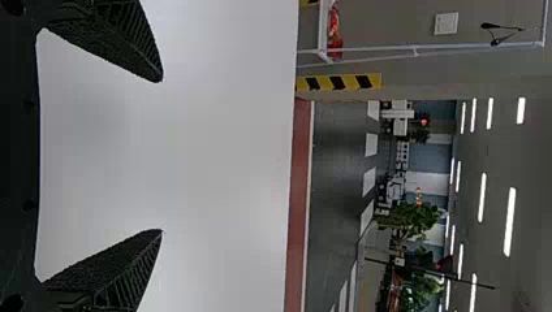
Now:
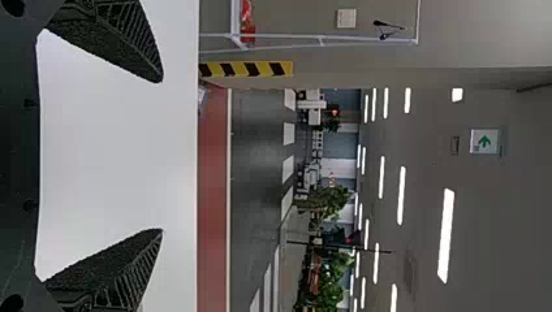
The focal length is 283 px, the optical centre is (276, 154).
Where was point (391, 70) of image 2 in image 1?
[502, 79]
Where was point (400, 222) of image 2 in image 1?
[507, 254]
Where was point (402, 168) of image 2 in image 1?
[512, 189]
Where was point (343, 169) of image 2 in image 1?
[432, 184]
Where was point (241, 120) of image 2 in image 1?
[323, 130]
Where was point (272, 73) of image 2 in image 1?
[359, 86]
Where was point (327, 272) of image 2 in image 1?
[409, 297]
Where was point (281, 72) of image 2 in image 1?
[369, 84]
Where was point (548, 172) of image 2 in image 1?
out of view
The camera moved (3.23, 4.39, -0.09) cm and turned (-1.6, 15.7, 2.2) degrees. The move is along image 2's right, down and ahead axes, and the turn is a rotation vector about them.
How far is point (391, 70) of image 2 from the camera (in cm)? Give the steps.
Match in image 1: (502, 79)
Lens distortion: small
Without the rotation = (502, 79) rotated by (1.6, -15.7, -2.2) degrees = (394, 76)
Disparity in y = 76 - 70 = 6 px, too small to triangulate
Depth ≈ 193.8 cm
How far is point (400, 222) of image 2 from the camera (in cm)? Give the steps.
Match in image 1: (507, 254)
Lens distortion: small
Without the rotation = (507, 254) rotated by (1.6, -15.7, -2.2) degrees = (401, 224)
Disparity in y = 224 - 222 = 2 px, too small to triangulate
Depth ≈ 609.9 cm
